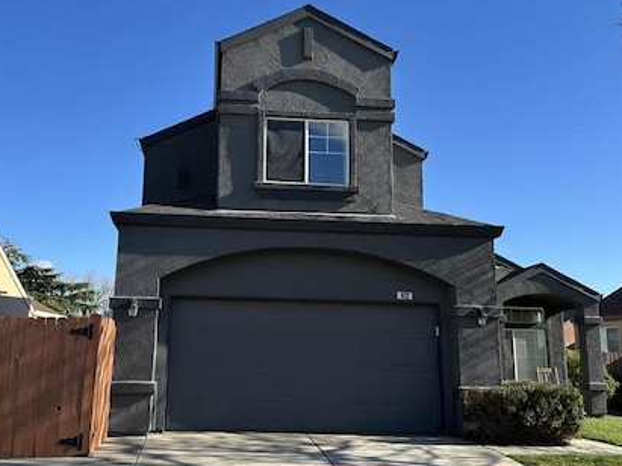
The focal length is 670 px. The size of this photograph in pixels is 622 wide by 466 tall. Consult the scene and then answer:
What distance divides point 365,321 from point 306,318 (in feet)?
3.67

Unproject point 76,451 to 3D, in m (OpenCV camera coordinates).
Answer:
(-3.31, 3.08, 9.24)

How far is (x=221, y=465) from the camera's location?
902 cm

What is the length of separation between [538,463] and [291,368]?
4.43 meters

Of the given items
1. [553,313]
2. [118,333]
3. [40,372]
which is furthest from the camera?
[553,313]

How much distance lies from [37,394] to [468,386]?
7.31 m

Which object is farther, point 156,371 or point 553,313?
point 553,313

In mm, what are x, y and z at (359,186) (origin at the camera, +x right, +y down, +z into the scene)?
(940, -910, 13141)

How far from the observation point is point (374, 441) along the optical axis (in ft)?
37.6

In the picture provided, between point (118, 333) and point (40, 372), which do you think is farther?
point (118, 333)

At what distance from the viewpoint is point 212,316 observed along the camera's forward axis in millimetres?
12213

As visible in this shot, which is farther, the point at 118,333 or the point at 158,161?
the point at 158,161

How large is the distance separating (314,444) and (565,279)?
29.1ft

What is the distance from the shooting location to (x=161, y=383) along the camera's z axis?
38.4 feet

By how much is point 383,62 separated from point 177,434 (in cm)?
839

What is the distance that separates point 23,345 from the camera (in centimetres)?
942

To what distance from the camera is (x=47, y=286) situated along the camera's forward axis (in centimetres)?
4199

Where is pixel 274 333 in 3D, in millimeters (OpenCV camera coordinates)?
(-678, 1851, 12276)

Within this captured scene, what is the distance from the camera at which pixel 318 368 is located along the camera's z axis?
12.3m

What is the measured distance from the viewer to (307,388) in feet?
39.9

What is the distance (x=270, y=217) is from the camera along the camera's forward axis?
12309mm

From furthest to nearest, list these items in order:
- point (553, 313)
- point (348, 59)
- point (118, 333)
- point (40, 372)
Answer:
point (553, 313), point (348, 59), point (118, 333), point (40, 372)

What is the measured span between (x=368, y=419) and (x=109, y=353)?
15.6 ft
